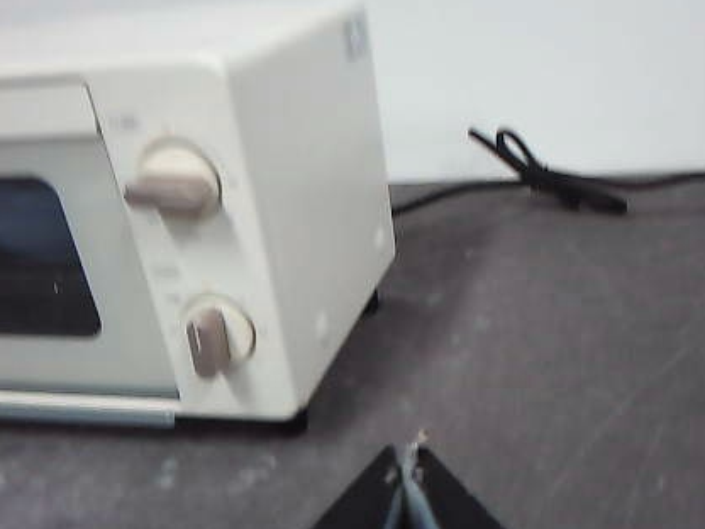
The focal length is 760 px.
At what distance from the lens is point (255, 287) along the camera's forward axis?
1.153 ft

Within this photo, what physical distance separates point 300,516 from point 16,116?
0.217 m

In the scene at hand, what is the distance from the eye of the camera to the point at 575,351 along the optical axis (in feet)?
1.484

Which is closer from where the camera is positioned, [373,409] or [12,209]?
[12,209]

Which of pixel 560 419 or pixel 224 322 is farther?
pixel 560 419

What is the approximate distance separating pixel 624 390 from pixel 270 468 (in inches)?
7.73

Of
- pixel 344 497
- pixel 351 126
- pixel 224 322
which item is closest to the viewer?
pixel 344 497

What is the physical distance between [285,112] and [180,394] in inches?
5.91

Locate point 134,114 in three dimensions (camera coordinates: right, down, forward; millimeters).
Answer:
(-90, -62, 330)

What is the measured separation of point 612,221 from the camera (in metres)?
0.629

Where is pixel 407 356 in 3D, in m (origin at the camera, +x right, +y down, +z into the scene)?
(0.034, 0.058, 0.474)

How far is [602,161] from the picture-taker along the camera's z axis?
2.447ft

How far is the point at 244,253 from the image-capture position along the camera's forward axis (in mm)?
345

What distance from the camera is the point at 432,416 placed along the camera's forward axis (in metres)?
0.412

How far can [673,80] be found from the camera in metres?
0.696

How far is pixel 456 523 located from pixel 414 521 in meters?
0.011

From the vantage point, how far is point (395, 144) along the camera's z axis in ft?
2.591
